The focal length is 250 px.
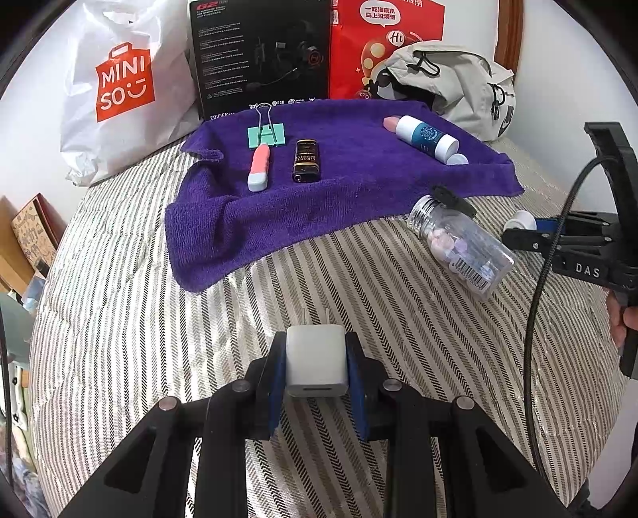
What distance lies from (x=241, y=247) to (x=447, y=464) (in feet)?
0.514

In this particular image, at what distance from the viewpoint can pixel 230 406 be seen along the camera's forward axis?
6.6 centimetres

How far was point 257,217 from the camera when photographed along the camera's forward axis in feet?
0.472

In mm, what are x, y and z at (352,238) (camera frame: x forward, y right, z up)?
(172, 26, 27)

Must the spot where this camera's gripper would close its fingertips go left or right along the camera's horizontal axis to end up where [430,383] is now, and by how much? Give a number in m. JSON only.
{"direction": "right", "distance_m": 0.062}

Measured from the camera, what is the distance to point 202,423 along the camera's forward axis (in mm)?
64

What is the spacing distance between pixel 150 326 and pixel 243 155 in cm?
19.9

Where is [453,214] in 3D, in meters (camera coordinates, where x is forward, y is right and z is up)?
(0.141, 0.093, 0.042)

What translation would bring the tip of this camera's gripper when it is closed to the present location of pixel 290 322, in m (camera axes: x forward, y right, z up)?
(0.004, -0.014, 0.009)

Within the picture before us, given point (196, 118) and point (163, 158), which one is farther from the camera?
point (196, 118)

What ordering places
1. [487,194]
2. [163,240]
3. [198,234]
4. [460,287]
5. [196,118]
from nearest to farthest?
[198,234], [460,287], [163,240], [487,194], [196,118]

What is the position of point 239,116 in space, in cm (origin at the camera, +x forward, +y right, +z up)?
(25.0, -9.5, 20.2)

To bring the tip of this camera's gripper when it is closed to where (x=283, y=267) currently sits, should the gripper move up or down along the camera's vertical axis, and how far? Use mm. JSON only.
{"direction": "up", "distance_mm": 40}

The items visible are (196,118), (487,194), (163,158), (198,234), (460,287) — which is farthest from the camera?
(196,118)

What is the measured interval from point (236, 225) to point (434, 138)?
0.238 meters

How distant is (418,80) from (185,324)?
429 mm

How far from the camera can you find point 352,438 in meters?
0.097

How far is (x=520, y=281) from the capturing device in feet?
0.487

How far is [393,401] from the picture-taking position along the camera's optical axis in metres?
0.069

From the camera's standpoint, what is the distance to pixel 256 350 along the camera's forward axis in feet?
0.411

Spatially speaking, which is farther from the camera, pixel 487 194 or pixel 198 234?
pixel 487 194

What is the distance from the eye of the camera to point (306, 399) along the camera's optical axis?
109 millimetres

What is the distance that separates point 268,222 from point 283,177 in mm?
79

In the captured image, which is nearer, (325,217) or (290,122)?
(325,217)

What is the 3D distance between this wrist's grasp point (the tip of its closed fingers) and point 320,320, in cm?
1.2

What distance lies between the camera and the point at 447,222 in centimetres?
14.4

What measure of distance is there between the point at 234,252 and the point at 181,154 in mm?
230
